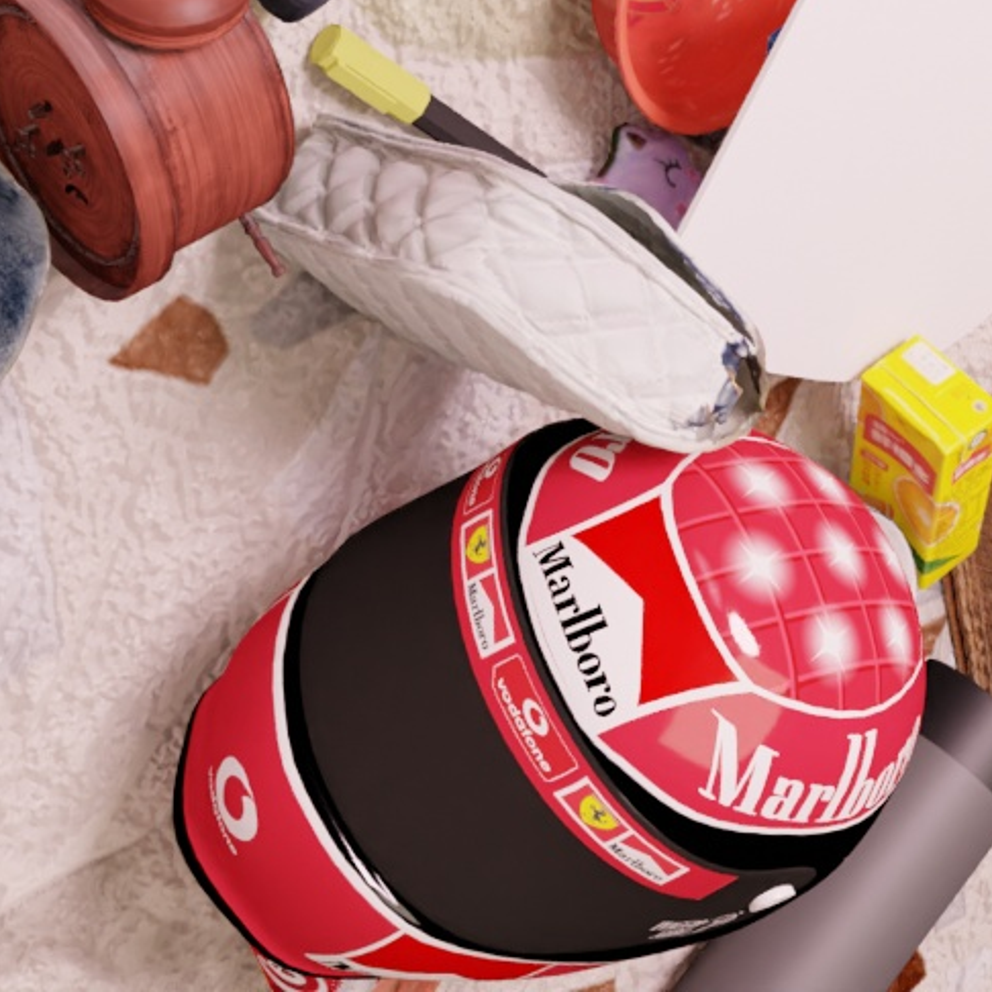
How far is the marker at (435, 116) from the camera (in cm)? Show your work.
Edge pixels: (327, 25), (539, 174)
True size across the line of sight ≈ 10.6 cm
Apparent size = √((539 - 327)² + (174 - 25)²) = 259 px
Focal length ≈ 1870 px
Depth = focal length · true size / apparent size = 1870 · 10.6 / 259 = 76.5 cm
